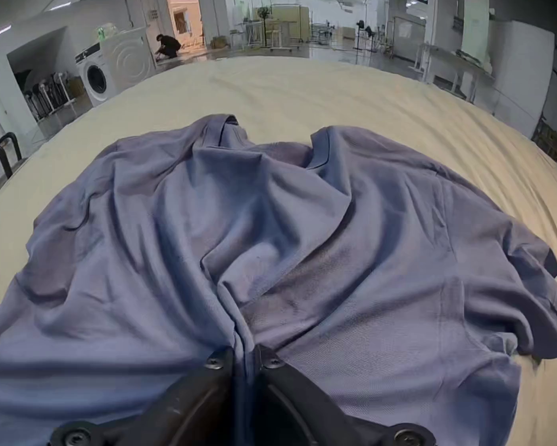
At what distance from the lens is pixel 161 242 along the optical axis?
0.139m

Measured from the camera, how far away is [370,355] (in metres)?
0.103

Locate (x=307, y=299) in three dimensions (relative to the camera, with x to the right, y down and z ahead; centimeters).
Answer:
(1.7, 4.2, 12.2)

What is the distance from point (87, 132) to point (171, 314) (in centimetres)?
49.2

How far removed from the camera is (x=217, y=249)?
0.133 m

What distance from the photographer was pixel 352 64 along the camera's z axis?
0.710 metres

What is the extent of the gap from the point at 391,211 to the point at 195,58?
19.562 feet

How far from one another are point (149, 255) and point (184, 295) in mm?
41

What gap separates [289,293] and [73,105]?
7.057 metres

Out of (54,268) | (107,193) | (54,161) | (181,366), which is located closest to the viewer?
(181,366)

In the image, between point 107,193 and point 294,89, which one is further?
point 294,89

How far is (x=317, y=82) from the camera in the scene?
0.448 m

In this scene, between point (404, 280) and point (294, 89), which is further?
point (294, 89)

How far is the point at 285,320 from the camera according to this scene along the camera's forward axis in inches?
4.46

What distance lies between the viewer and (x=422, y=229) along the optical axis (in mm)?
158

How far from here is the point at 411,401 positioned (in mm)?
85

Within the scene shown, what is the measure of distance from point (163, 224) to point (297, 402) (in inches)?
5.42

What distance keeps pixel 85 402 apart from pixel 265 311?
0.414ft

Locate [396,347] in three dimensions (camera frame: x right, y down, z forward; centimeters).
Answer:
(7.0, 6.7, 10.5)

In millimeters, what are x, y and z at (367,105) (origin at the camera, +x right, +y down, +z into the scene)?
(161, -209, 354)

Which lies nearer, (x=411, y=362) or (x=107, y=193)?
(x=411, y=362)

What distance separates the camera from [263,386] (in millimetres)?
69

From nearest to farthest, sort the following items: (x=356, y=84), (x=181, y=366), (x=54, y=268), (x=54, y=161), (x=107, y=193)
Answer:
(x=181, y=366), (x=54, y=268), (x=107, y=193), (x=54, y=161), (x=356, y=84)
